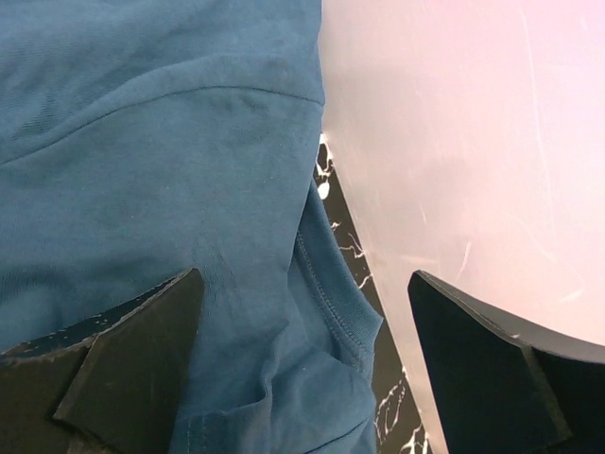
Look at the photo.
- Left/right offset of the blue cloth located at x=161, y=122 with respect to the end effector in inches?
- Left 1.9in
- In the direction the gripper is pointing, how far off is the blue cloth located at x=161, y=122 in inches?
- 1.2in
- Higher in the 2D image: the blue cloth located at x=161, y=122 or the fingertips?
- The blue cloth located at x=161, y=122
